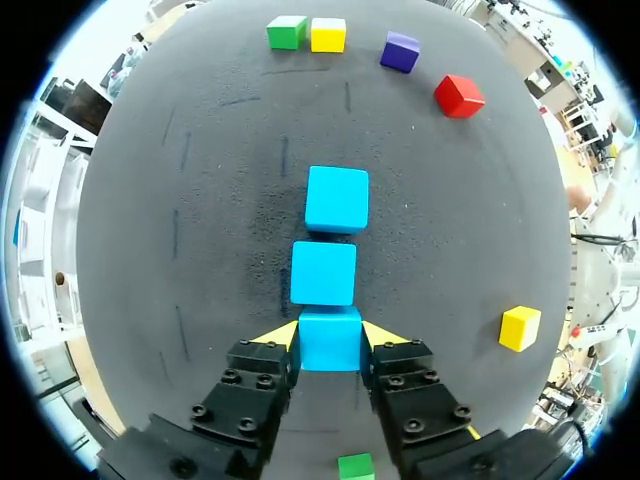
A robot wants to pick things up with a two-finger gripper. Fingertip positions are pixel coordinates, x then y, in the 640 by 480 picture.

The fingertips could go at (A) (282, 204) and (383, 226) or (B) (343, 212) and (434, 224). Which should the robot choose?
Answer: A

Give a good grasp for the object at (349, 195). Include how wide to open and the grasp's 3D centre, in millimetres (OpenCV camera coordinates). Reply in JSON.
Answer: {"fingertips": [[289, 205], [377, 211]], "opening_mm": 52, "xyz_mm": [3, -22, 122]}

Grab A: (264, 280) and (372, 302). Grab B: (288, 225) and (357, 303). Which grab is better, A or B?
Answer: A

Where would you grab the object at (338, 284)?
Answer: [[277, 268], [367, 270]]

